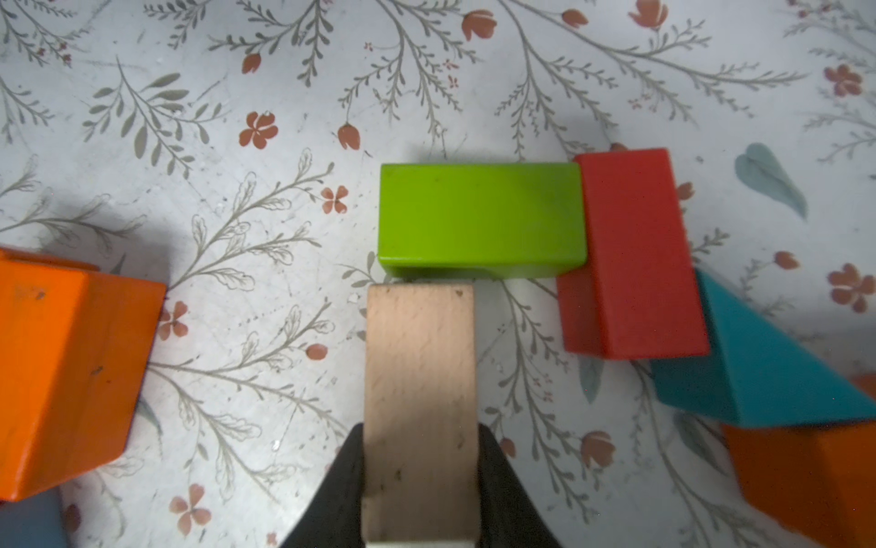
What distance lies between the green block at pixel (470,221) and the tips of the gripper? (in mm) It's 65 millimetres.
Relative to the hand, does the red block at pixel (631,313) fall on the left or right? For the red block at pixel (631,313), it's right.
What distance lies between the orange block at pixel (80,316) and the tips of the gripper? (in mm) My estimate: 108 millimetres.
